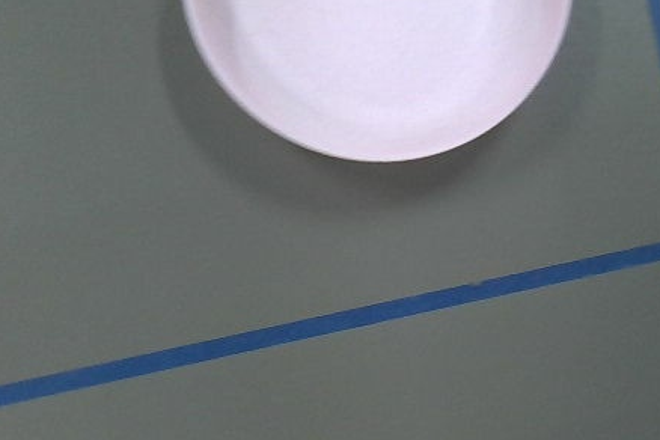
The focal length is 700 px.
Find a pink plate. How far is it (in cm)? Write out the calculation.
Pixel: (368, 53)
Edge pixels: (202, 54), (555, 54)
Span in the image = 555 − 202 = 353 px
Actual span ≈ 17.9 cm
Distance from the camera = focal length × actual span ÷ span in the image = 700 × 17.9 ÷ 353 = 35.5 cm
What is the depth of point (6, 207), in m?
0.35
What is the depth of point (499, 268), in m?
0.38
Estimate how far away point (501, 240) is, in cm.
38.4
